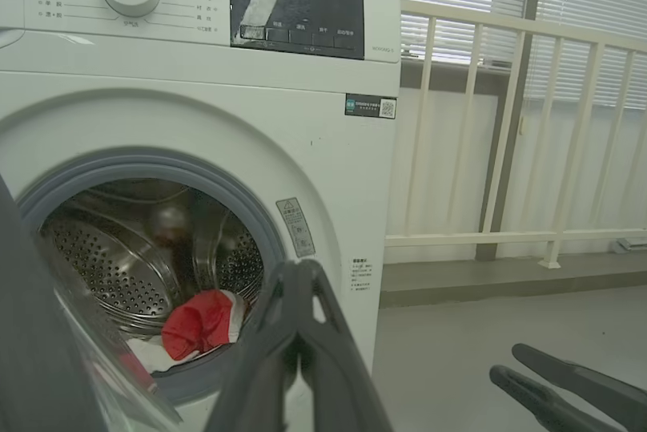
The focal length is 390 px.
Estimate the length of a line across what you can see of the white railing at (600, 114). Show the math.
True size ≈ 90.0 cm
Endpoints: (585, 238), (611, 34)
Size in the image = √((611 - 585)² + (238 - 34)²) = 206 px
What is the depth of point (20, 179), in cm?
40.3
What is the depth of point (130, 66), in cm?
39.1
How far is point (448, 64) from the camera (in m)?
1.497
